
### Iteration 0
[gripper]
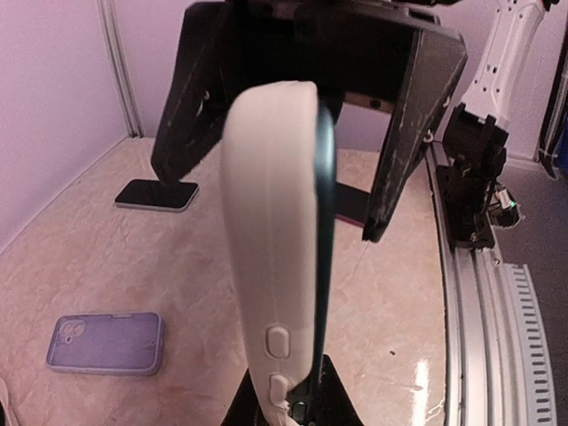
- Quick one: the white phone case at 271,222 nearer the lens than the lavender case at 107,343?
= yes
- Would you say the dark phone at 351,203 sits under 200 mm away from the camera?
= no
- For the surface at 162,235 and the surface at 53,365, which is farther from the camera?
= surface at 162,235

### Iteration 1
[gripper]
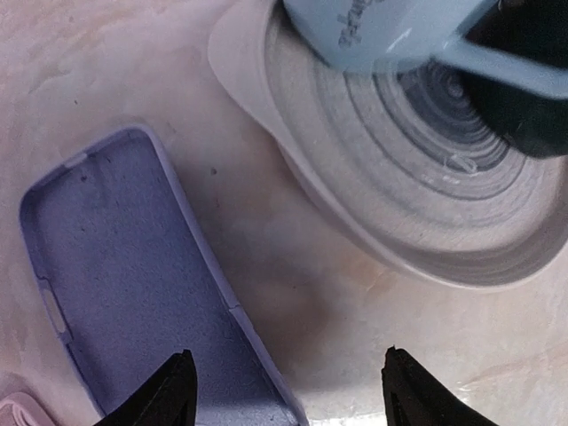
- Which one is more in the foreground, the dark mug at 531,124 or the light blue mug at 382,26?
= light blue mug

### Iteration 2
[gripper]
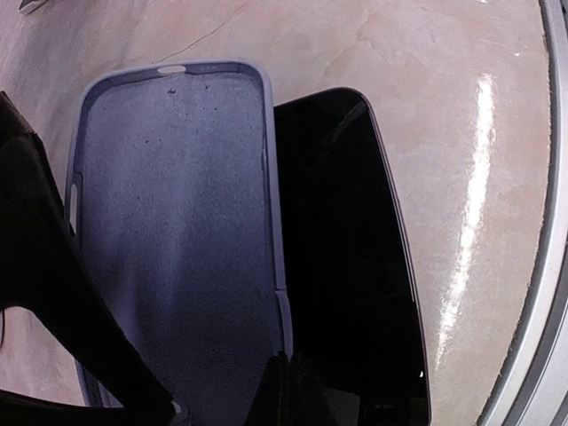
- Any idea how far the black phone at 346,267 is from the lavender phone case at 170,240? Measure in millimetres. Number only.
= 63
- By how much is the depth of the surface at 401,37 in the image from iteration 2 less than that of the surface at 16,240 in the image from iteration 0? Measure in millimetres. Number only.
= 324
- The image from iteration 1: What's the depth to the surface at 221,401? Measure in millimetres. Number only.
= 111
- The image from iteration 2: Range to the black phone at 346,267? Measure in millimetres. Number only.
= 114
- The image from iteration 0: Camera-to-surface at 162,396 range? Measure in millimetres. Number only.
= 251
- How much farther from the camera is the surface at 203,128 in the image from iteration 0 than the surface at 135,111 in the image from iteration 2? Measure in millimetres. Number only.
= 29
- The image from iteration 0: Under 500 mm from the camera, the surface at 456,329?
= yes
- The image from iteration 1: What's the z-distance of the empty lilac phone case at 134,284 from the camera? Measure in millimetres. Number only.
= 115
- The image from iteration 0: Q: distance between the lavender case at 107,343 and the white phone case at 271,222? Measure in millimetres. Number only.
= 352
